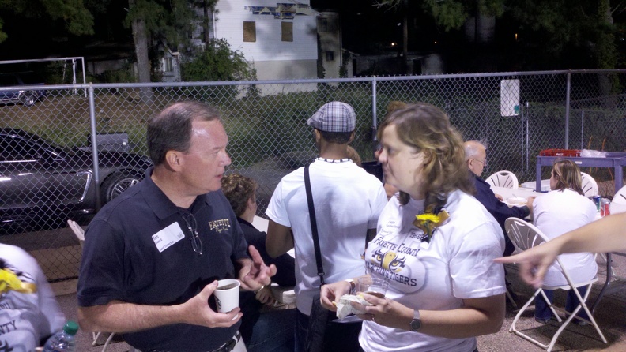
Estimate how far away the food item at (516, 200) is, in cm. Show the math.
Edge pixels: (507, 200), (527, 201)
Actual size: about 17.8 cm
Apparent size = sqrt((527 - 507)^2 + (201 - 200)^2) = 20 px
Focal length: about 630 px
Depth = focal length * actual size / apparent size = 630 * 17.8 / 20 = 560.7 cm
